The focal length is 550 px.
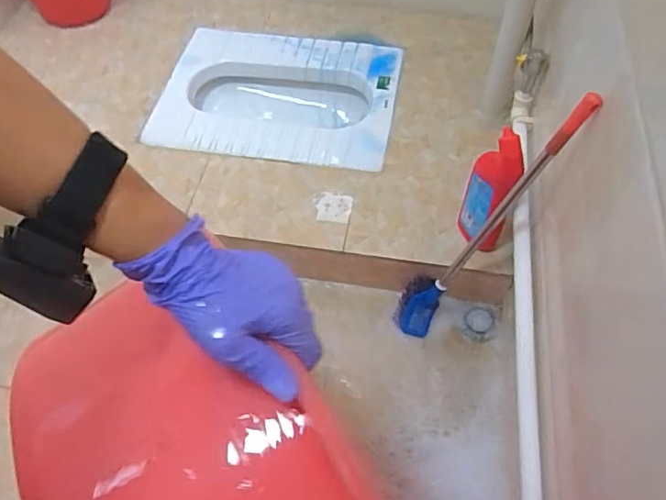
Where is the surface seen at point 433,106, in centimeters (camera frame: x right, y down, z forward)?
(20.7, -29.4, 112.6)

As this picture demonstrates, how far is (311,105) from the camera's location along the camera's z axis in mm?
1232

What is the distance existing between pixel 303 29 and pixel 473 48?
38.8 centimetres

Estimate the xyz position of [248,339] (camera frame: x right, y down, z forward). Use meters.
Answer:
(-0.051, 0.054, 0.328)

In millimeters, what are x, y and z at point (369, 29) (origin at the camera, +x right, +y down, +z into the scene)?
(83, -500, 1248)

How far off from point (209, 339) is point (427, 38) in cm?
109.4

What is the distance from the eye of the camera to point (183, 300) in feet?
1.07

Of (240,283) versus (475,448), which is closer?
(240,283)

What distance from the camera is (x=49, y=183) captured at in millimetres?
289

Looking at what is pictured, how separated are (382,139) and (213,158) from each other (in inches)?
13.09

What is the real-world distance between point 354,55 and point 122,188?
99.2cm

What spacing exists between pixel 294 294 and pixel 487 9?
113.2 centimetres

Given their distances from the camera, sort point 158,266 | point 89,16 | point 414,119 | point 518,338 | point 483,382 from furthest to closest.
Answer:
1. point 89,16
2. point 414,119
3. point 483,382
4. point 518,338
5. point 158,266

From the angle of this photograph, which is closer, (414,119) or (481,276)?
(481,276)

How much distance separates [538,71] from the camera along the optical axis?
885 mm

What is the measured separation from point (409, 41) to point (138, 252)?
3.504 ft

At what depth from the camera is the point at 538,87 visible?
912 millimetres

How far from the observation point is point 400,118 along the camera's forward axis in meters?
1.11

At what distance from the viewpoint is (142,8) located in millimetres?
1278

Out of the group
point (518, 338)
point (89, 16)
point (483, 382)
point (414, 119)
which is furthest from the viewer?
point (89, 16)

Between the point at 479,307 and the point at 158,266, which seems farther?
the point at 479,307

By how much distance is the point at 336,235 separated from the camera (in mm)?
957

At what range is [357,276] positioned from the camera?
1.00 metres
